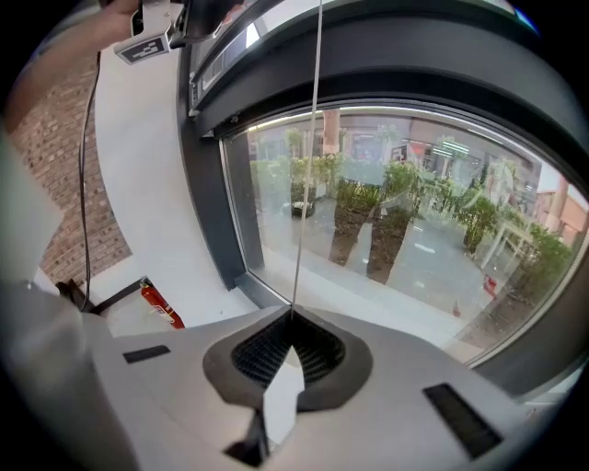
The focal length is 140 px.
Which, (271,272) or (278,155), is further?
(271,272)

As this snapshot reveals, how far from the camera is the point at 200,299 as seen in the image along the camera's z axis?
54.9 centimetres

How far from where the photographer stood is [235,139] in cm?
34.5

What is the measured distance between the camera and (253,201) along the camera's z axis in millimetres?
454

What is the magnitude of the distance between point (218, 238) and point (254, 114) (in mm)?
430

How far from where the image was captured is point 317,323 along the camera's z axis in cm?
7.5

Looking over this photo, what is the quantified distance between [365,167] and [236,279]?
652 mm

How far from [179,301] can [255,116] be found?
2.377 feet

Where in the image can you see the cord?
[313, 137]

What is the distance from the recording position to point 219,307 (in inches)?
23.64

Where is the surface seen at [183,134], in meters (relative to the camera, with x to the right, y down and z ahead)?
(-0.321, -0.298, 0.285)

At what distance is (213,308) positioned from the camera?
60.4cm

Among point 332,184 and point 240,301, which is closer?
point 332,184

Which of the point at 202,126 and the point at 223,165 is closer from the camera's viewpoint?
the point at 202,126

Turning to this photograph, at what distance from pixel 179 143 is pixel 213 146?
4.44 inches

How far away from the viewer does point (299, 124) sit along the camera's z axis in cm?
24.2

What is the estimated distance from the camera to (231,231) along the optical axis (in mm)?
522

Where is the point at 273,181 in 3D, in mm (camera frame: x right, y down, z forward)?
(-57, -155, 372)
